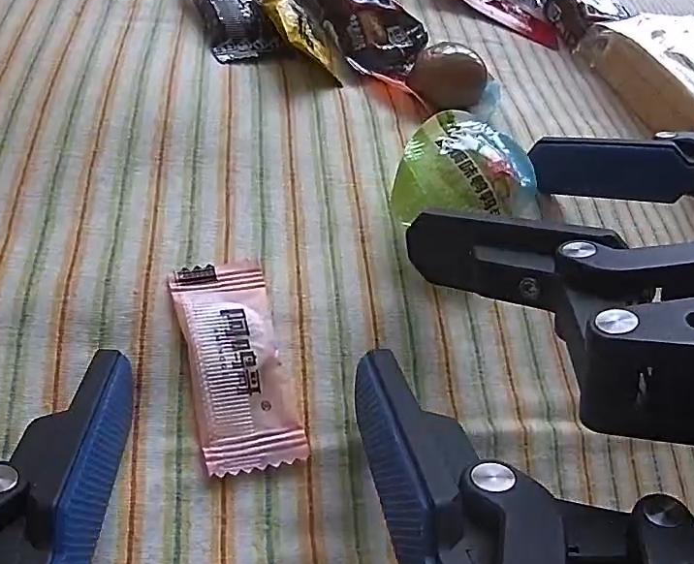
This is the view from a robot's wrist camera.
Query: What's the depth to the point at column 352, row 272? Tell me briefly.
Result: The range from the camera to the point at column 352, row 272 is 153 mm.
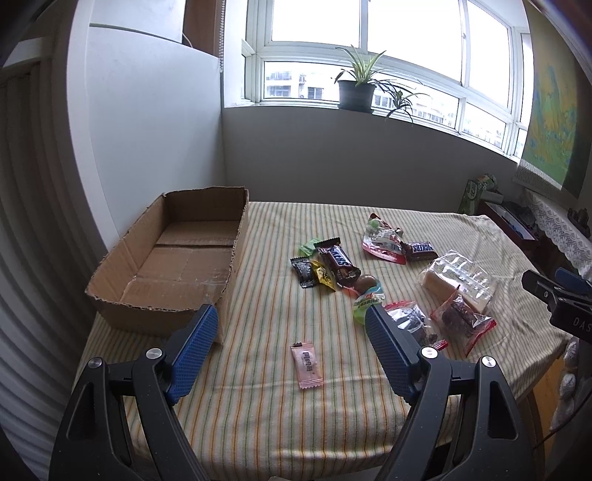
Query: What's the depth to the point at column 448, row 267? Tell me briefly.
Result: The range from the camera to the point at column 448, row 267 is 268 mm.
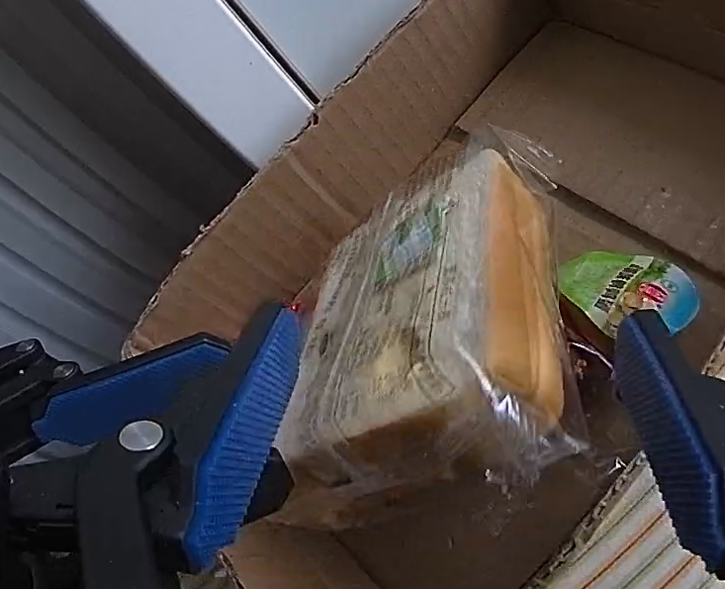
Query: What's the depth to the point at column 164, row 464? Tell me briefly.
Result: The range from the camera to the point at column 164, row 464 is 81 mm.
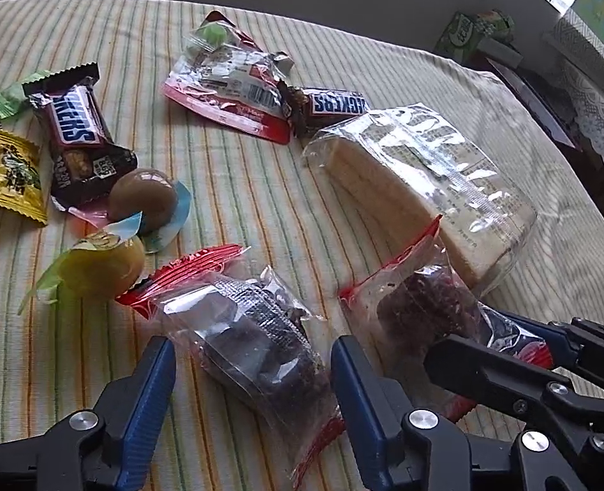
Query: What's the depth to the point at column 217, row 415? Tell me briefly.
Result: The range from the camera to the point at column 217, row 415 is 117 mm.
